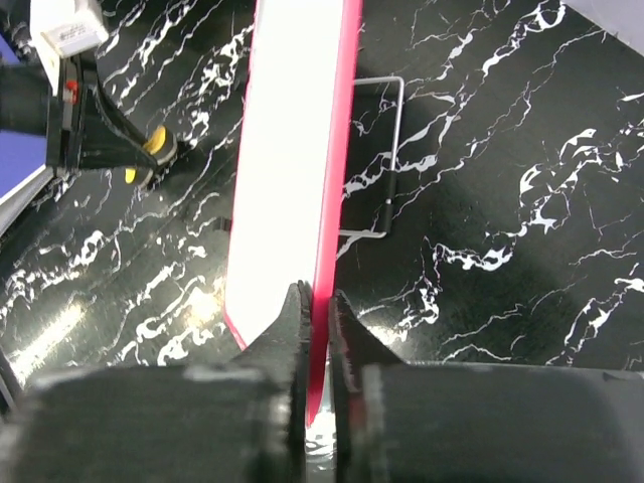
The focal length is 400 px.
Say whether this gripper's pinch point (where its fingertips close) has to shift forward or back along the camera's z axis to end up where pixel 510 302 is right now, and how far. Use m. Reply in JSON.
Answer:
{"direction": "forward", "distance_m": 0.183}

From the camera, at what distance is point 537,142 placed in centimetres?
34.1

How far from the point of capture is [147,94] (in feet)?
1.549

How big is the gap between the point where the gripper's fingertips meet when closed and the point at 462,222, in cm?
24.0

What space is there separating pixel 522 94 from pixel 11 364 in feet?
2.124

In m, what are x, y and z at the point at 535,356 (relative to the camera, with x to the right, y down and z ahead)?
(0.173, 0.091, 0.322)

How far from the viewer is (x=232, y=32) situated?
447 mm

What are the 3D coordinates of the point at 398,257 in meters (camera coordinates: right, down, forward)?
(0.067, 0.010, 0.363)

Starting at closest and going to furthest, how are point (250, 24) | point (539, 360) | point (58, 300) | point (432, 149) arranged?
point (539, 360) → point (432, 149) → point (250, 24) → point (58, 300)

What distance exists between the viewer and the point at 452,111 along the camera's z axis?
36.5 centimetres

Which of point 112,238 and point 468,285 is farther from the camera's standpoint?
point 112,238

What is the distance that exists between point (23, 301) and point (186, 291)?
24.1 cm

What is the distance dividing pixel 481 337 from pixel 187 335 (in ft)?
0.959

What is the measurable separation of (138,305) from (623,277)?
468mm

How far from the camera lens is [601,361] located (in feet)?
1.011

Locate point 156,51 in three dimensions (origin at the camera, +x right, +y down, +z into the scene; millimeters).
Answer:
(-207, -237, 476)

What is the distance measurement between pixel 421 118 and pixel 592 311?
8.73 inches

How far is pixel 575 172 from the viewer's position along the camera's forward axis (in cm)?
33.0

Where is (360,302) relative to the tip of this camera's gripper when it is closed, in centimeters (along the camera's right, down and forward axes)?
(3.4, 3.3, 21.9)

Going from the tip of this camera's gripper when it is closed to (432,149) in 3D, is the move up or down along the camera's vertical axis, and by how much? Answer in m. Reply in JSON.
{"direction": "up", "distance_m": 0.109}

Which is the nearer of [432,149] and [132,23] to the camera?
[432,149]

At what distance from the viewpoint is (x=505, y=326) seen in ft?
1.085

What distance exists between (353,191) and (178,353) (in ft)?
0.823

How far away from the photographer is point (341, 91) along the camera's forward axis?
0.426ft

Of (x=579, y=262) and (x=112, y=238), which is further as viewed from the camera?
(x=112, y=238)

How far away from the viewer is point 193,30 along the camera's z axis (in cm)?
46.3

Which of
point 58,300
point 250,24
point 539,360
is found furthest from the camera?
point 58,300
